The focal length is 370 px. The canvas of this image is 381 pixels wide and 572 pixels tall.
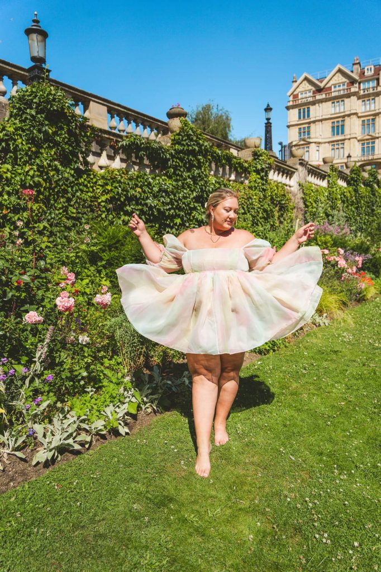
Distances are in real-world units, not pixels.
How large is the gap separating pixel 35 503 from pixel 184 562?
3.58 feet

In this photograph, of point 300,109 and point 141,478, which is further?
point 300,109

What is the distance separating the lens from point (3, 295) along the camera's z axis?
3406 mm

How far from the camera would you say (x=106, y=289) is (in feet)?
14.5

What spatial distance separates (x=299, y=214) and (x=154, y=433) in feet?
36.3

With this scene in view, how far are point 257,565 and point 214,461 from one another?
995mm

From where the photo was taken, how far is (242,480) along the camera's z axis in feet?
9.30

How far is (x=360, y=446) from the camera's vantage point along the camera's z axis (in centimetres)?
324

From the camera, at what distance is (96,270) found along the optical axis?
5.65 metres

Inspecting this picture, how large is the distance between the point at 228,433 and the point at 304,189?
11.8m

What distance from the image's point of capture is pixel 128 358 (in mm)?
4188

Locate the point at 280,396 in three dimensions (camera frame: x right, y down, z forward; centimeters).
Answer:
(103, 127, 425)

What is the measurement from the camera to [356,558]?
213cm

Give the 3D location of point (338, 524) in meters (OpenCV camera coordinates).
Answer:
(0.95, 1.53, 2.38)

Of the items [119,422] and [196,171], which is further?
[196,171]

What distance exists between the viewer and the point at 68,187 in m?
6.12

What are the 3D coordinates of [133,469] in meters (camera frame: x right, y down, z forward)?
(-0.45, 1.45, 2.93)

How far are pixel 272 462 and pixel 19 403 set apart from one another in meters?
2.16

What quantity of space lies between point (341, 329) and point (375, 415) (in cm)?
329

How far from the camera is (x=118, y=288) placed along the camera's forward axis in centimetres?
549

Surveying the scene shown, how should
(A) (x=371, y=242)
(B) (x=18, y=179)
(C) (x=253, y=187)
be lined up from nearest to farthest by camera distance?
(B) (x=18, y=179)
(C) (x=253, y=187)
(A) (x=371, y=242)

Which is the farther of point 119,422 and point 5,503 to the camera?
point 119,422

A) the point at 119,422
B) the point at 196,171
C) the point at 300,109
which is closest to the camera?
the point at 119,422
